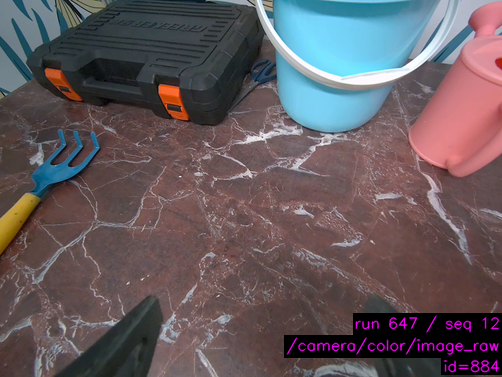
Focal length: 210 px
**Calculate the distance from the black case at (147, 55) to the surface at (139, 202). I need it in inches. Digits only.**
8.9

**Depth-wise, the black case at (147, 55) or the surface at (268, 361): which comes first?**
surface at (268, 361)

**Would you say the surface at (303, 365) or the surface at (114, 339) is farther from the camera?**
surface at (303, 365)

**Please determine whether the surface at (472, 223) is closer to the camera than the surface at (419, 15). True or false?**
False

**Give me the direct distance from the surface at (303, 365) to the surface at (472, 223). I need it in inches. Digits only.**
9.7

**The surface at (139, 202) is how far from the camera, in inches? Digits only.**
11.7

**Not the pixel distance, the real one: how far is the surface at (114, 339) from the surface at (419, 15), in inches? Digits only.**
12.2

